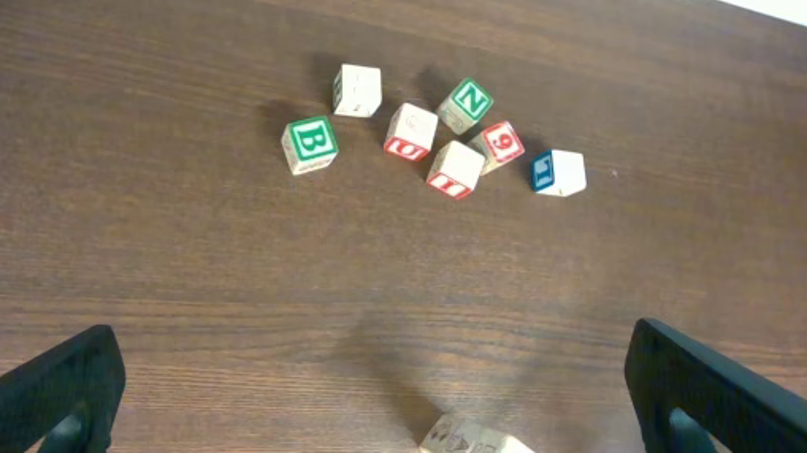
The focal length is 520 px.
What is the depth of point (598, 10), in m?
0.550
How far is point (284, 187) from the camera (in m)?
0.378
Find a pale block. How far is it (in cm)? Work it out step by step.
Pixel: (414, 121)
Opposite edges: (403, 157), (419, 107)
Size in the image = sqrt((419 - 403)**2 + (157 - 107)**2) = 52 px
Real size ~ 4.0 cm
Depth = focal length * real size / size in the image = 520 * 4.0 / 52 = 40.0 cm
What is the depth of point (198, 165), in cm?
36.4
